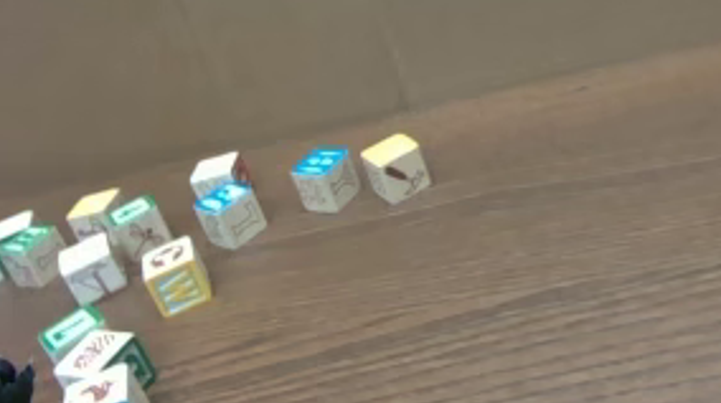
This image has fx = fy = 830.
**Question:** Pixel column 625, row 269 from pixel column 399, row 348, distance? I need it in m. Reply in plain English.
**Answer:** Measured point to point, pixel column 625, row 269 and pixel column 399, row 348 are 0.116 metres apart.

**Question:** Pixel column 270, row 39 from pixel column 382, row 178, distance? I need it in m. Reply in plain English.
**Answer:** Measured point to point, pixel column 270, row 39 and pixel column 382, row 178 are 0.192 metres apart.

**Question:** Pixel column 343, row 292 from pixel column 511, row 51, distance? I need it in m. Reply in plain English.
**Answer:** Measured point to point, pixel column 343, row 292 and pixel column 511, row 51 are 0.249 metres apart.

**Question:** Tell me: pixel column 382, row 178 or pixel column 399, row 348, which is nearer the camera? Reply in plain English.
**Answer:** Between pixel column 382, row 178 and pixel column 399, row 348, the one closer to the camera is pixel column 399, row 348.

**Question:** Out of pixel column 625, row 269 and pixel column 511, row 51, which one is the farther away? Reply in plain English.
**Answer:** Measured from the camera, the farther of pixel column 625, row 269 and pixel column 511, row 51 is pixel column 511, row 51.

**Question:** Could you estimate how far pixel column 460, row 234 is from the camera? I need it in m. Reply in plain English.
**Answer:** Relative to the camera, pixel column 460, row 234 sits at a depth of 0.475 metres.

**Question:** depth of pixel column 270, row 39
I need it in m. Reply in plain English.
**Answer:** Looking through the camera, pixel column 270, row 39 is about 0.654 metres away.

